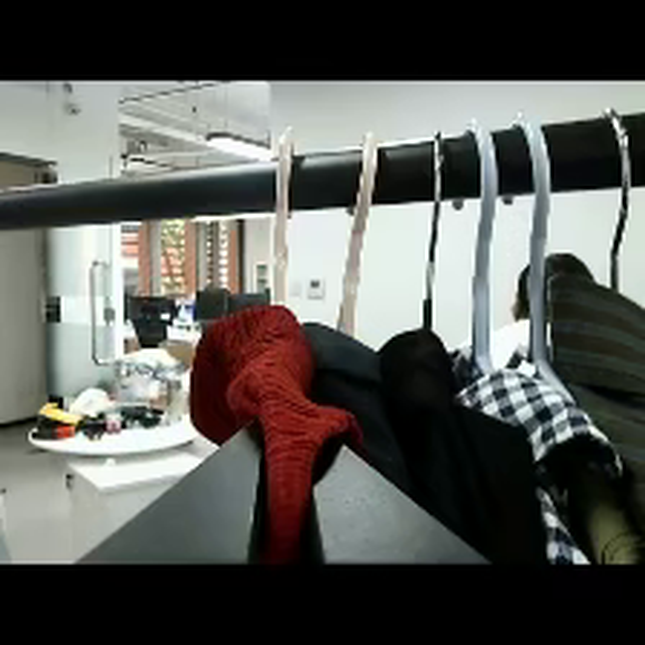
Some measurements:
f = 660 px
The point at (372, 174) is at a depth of 32.9 cm.
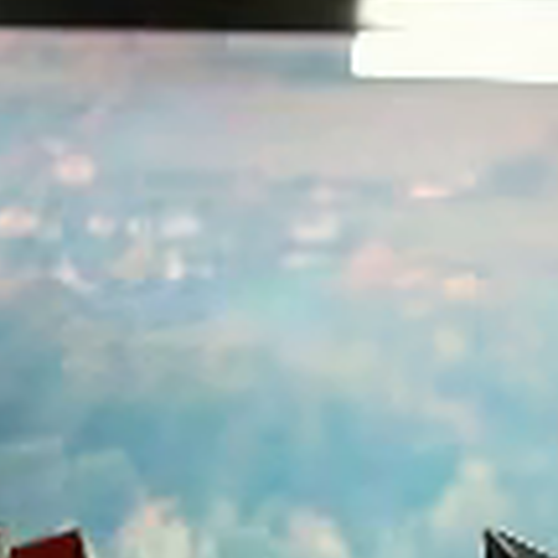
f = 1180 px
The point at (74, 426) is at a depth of 66.0 cm.
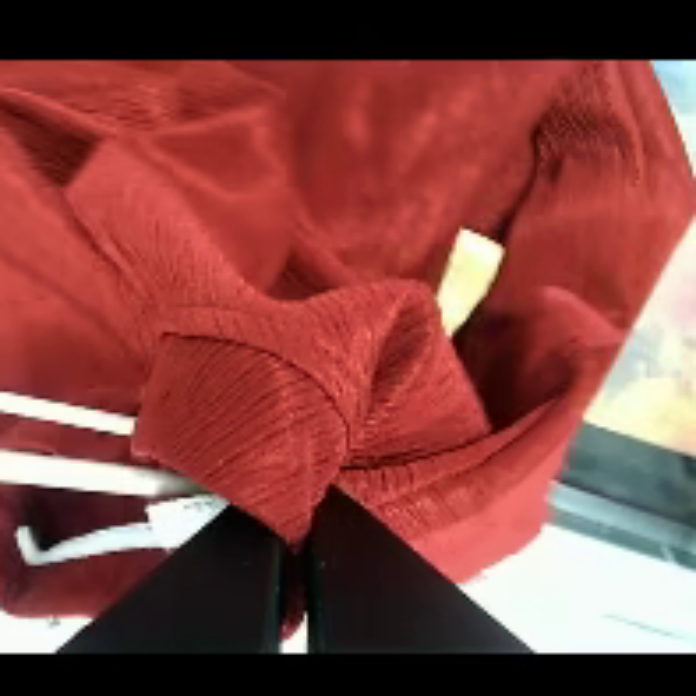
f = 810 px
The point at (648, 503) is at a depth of 41.7 cm.
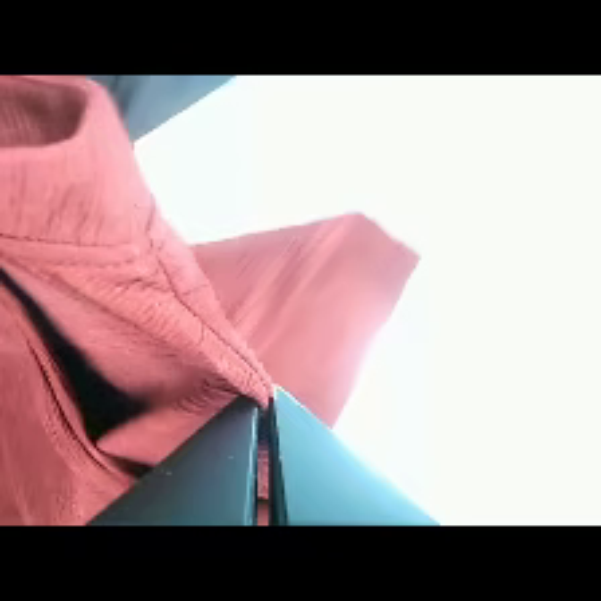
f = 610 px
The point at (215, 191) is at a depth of 48.0 cm.
